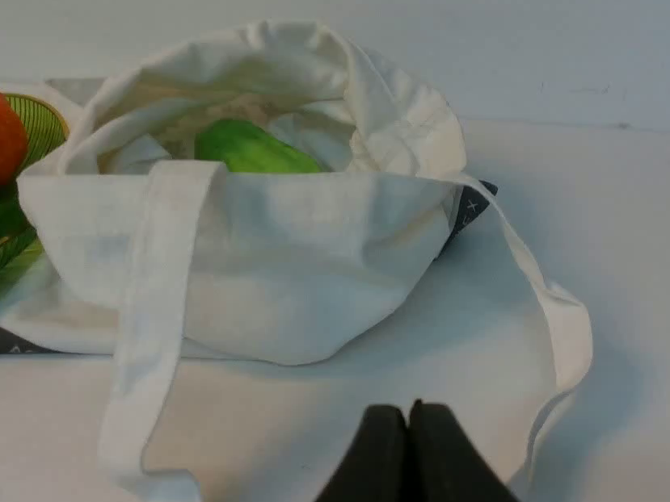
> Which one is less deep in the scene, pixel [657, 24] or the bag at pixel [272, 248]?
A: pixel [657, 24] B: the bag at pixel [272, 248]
B
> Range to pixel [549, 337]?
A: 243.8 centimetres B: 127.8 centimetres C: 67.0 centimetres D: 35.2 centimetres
D
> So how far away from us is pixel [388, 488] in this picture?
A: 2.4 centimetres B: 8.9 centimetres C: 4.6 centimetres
B
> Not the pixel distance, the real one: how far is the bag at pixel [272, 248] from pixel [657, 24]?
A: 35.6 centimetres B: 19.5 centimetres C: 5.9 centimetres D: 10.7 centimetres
A
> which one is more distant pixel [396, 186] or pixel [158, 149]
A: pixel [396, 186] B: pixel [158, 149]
B
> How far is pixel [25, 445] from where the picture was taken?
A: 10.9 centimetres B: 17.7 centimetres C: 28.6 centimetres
C
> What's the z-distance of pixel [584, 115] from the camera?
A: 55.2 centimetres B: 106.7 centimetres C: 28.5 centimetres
A
